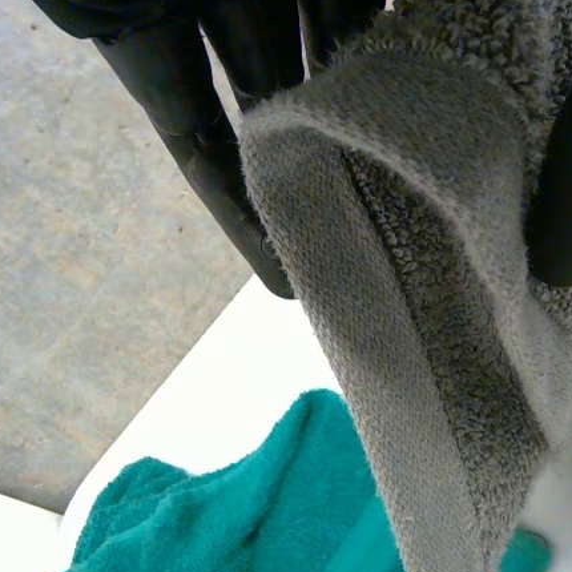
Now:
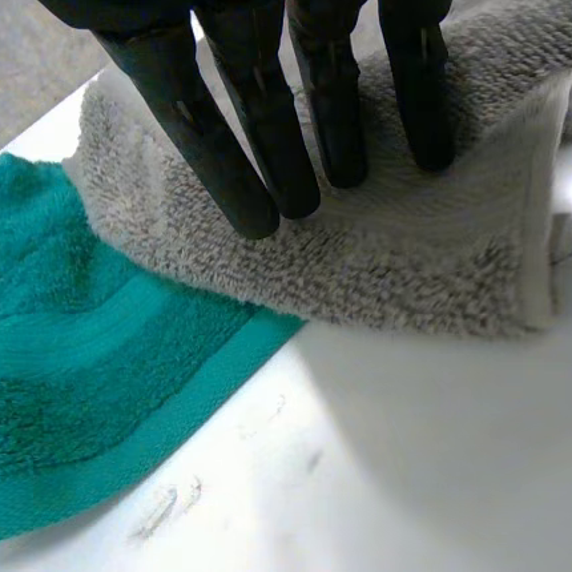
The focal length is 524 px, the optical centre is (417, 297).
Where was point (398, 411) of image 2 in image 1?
out of view
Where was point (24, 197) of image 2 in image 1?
[190, 530]
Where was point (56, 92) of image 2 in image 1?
[178, 353]
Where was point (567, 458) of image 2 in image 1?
out of view
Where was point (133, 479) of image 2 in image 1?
out of view
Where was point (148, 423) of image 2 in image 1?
out of view
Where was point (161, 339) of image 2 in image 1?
out of view
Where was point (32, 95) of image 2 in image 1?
[161, 360]
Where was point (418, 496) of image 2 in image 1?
out of view
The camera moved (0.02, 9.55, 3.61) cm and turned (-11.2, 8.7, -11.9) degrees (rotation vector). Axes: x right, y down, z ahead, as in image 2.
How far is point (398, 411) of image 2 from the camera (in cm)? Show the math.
Same point in image 1: out of view, so can't triangulate
Estimated depth ~ 13.5 cm
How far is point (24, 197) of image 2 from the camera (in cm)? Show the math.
Same point in image 1: (190, 530)
Lens distortion: small
Corrected for the turn = (190, 530) rotated by (11.2, -8.7, 11.9) degrees = (70, 371)
Parallax in y = 371 - 197 = 174 px
Pixels from centre = 371 - 297 = 74 px
Depth = (focal length * move down - pixels from centre * move ahead) / parallax = (524 * 9.55 - 74 * 3.61) / 174 = (5004.2 - 267.14) / 174 = 4737.06 / 174 = 27.2 cm
